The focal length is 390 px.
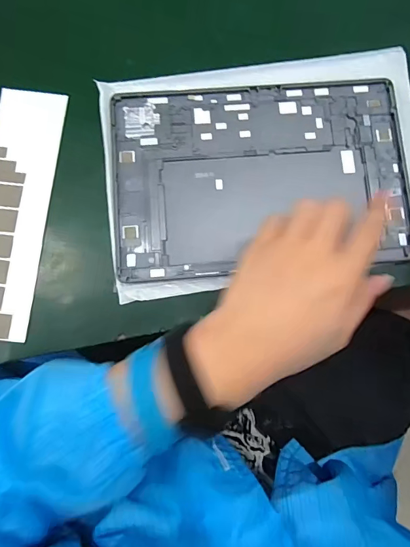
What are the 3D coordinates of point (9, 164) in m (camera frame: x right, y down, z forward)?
(-0.171, -0.097, 0.338)

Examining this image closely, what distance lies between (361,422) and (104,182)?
0.372 metres

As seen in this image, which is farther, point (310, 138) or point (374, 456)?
point (374, 456)

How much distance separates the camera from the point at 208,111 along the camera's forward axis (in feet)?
1.102

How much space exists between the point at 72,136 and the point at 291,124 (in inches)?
7.73

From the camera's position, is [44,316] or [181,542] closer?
[181,542]

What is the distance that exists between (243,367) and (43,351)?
17.9 cm

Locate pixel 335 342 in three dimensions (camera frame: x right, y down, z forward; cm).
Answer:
(8.6, 4.4, 25.5)

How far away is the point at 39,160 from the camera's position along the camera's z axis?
339 mm

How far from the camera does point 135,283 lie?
32.6 centimetres

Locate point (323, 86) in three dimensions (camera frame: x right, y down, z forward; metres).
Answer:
(0.109, -0.172, 0.336)

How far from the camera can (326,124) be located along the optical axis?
0.335 m

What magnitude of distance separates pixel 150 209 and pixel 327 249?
0.515 ft

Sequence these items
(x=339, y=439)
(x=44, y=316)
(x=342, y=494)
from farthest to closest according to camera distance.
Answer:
1. (x=339, y=439)
2. (x=44, y=316)
3. (x=342, y=494)

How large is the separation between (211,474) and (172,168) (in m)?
0.237

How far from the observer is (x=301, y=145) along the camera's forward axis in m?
0.333

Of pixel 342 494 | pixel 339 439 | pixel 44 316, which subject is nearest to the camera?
pixel 342 494

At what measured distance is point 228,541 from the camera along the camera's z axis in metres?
0.235

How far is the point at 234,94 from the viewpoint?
13.23 inches

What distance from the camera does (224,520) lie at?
244mm

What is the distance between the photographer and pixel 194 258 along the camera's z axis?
329 millimetres

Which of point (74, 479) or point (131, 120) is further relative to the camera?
point (131, 120)
